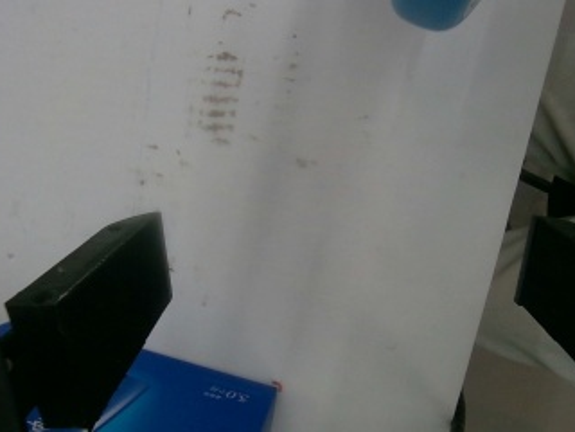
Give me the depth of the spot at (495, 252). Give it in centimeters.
Approx. 29.1 centimeters
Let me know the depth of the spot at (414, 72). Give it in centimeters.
Approx. 28.8 centimeters
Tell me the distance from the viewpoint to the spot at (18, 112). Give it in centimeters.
Approx. 34.8 centimeters
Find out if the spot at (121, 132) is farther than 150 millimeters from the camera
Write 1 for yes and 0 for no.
1
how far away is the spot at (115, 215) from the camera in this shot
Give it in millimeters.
Approx. 341 millimeters
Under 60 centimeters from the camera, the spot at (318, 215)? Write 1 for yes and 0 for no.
1
